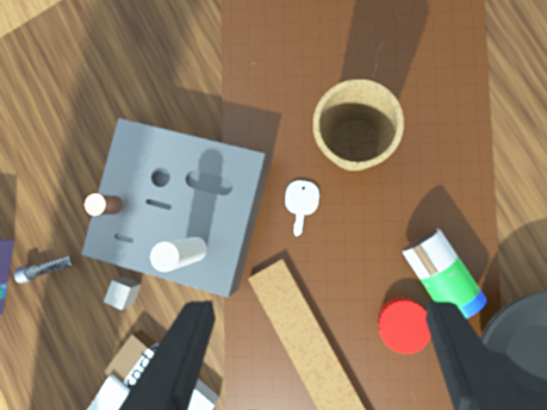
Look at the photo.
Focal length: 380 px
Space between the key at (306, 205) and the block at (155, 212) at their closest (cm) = 2.0
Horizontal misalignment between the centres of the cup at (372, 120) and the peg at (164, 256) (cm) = 15.2
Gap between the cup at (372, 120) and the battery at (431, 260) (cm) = 6.8
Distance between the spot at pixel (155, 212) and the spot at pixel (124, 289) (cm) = 7.3
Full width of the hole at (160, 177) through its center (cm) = 1.6
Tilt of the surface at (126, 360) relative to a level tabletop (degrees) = 0
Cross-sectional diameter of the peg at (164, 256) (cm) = 1.9
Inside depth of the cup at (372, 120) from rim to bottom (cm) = 7.0
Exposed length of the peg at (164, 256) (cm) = 5.1
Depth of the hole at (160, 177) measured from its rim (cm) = 0.9
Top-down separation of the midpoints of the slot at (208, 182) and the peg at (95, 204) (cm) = 8.1
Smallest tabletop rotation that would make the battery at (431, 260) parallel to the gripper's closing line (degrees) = 58
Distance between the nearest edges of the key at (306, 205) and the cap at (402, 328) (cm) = 9.0
